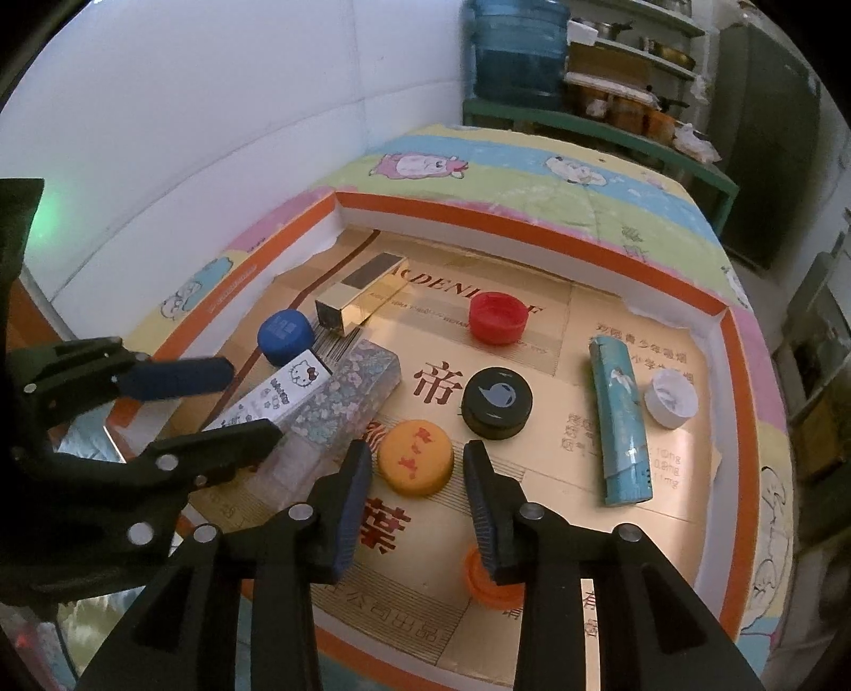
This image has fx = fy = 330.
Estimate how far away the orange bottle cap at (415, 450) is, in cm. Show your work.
True size ≈ 3.0 cm
Edges: (415, 419), (415, 497)
Size in pixels = 497 - 419 = 78 px
Distance = focal length * true size / size in pixels = 330 * 3.0 / 78 = 12.7 cm
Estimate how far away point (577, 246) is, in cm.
17.7
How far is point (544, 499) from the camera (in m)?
0.117
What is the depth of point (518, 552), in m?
0.068
